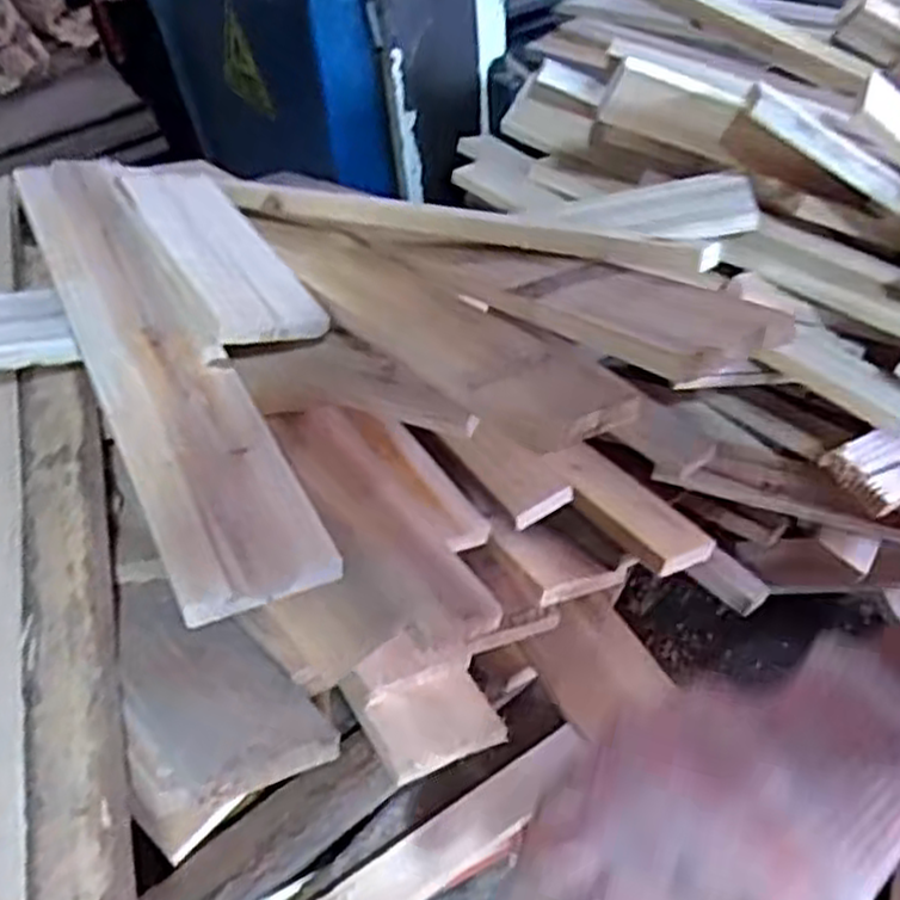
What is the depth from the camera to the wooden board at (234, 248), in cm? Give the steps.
Edges: (143, 169), (285, 341)
Actual span parallel to the image plane ≈ 14.0 cm
Span in the image = √((285 − 143)² + (341 − 169)²) = 223 px
Focal length ≈ 880 px
Distance from the camera = focal length × actual span ÷ span in the image = 880 × 14.0 ÷ 223 = 55.2 cm
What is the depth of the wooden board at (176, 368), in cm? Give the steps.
Edges: (94, 162), (267, 603)
Actual span parallel to the image plane ≈ 26.4 cm
Span in the image = √((267 − 94)² + (603 − 162)²) = 474 px
Distance from the camera = focal length × actual span ÷ span in the image = 880 × 26.4 ÷ 474 = 49.0 cm
